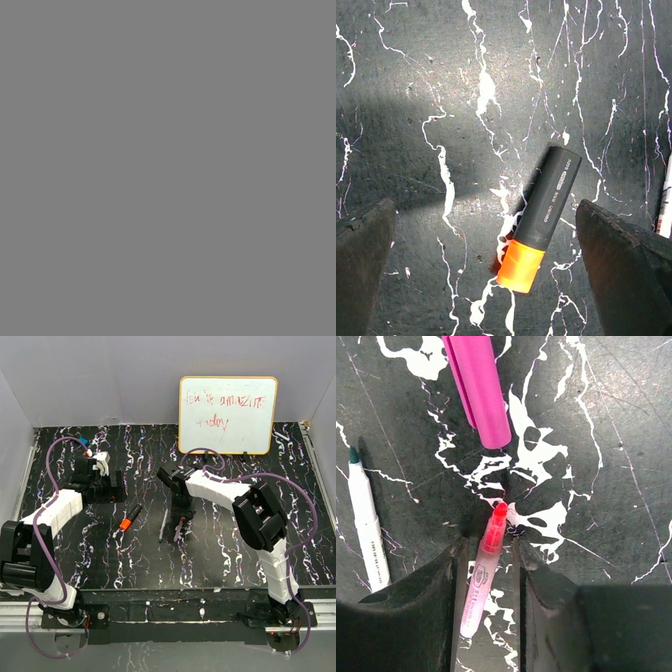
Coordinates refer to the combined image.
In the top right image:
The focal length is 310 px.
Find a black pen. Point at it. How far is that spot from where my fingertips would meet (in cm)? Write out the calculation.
Where the fingertips would meet: pixel (484, 204), depth ≈ 14.9 cm
Black pen: pixel (550, 200), depth ≈ 21.6 cm
Ahead = object depth - fingertip depth = 21.6 - 14.9 = 6.7 cm
Right of the fingertips ≈ 4.5 cm
Down from the fingertips ≈ 0.5 cm
Distance = √(ahead² + right² + down²) = √(6.7² + 4.5² + 0.5²) = 8.1 cm
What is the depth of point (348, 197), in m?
0.20
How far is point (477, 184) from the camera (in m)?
0.21
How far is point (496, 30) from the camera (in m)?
0.20
